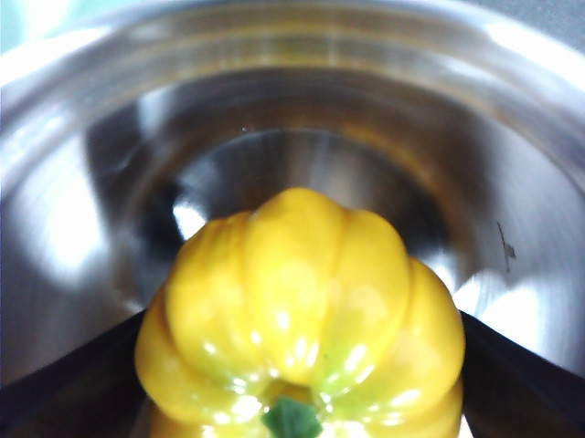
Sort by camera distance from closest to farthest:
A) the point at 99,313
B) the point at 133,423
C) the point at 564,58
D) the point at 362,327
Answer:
the point at 362,327
the point at 133,423
the point at 564,58
the point at 99,313

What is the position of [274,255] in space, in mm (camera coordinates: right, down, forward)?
(-5, 8, 84)

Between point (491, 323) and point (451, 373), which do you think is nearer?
point (451, 373)

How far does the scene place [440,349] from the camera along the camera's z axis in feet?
0.276

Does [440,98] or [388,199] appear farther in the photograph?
[388,199]

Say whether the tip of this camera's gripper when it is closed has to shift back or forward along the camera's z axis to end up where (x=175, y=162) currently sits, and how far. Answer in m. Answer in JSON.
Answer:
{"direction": "forward", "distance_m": 0.019}

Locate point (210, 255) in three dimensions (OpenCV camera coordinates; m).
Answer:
(-0.020, 0.008, 0.091)

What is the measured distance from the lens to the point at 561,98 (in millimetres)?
124

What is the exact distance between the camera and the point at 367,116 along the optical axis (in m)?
0.126

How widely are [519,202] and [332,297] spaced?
0.257 feet

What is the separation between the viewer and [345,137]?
13.1cm

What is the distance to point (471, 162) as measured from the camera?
12.4cm

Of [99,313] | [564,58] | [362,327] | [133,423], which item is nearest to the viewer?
[362,327]

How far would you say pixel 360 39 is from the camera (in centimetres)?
11.5

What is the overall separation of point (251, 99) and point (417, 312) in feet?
0.262

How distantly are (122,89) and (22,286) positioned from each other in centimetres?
7.0

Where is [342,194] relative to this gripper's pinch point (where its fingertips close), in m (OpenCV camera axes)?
(0.014, -0.038, 0.022)

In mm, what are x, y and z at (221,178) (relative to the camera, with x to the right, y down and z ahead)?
(-27, -14, 141)

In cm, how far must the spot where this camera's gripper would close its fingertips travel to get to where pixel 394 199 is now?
5.0

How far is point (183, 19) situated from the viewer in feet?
0.370

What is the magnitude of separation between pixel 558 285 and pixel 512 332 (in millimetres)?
19

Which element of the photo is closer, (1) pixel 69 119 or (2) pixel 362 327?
(2) pixel 362 327

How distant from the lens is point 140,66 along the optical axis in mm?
119

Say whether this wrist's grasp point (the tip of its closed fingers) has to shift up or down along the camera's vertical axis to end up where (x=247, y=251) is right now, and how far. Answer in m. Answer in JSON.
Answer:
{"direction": "up", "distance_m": 0.022}

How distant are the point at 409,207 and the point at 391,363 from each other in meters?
0.068

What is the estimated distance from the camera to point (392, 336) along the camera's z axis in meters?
0.082

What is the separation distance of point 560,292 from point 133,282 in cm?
14.2
